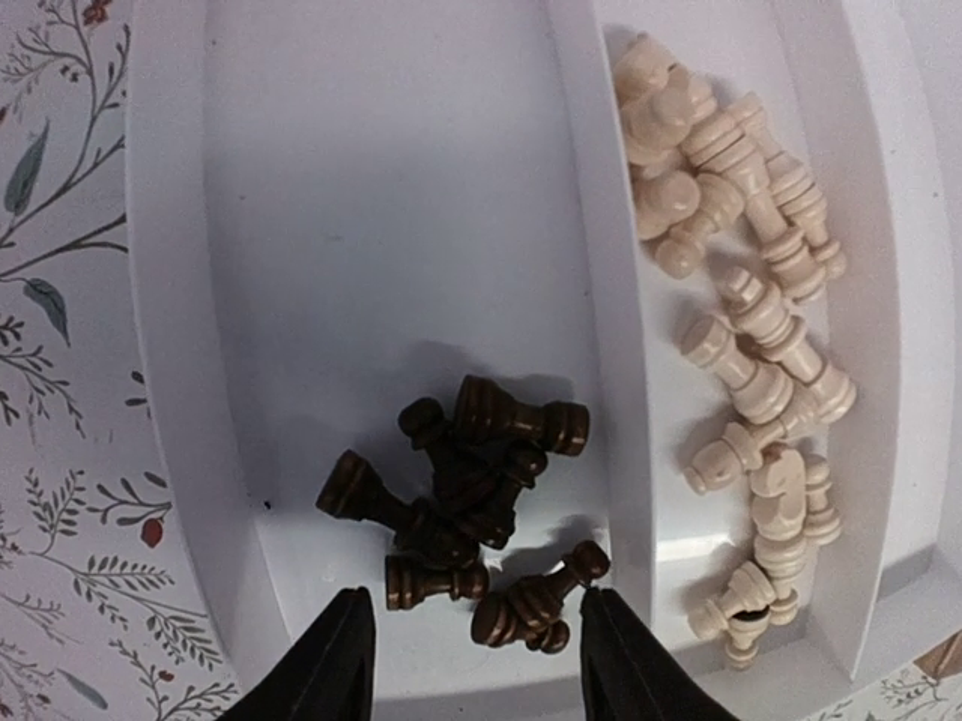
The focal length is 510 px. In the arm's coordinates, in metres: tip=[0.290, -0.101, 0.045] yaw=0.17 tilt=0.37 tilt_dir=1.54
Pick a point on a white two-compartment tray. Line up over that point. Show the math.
White two-compartment tray: at (379, 188)
Spot straight below the gripper: (469, 550)
Offset right in the picture ≈ -0.022 m
Offset up in the picture ≈ 0.090 m
Picture right, in the arm's axes = (cos(yaw), sin(yaw)) = (cos(0.17), sin(0.17)) = (0.986, 0.169)
Picture up, in the arm's axes = (-sin(yaw), cos(yaw)) = (-0.169, 0.986)
Move = offset right × picture right + offset up × picture up = -0.022 × (0.986, 0.169) + 0.090 × (-0.169, 0.986) = (-0.037, 0.085) m
Goal = tip + move = (0.290, -0.101) + (-0.037, 0.085) = (0.253, -0.016) m
Length of the move = √((-0.037)² + 0.085²) = 0.093 m
Lined up before the move (within 0.02 m)? 0.093 ≥ 0.02, so no
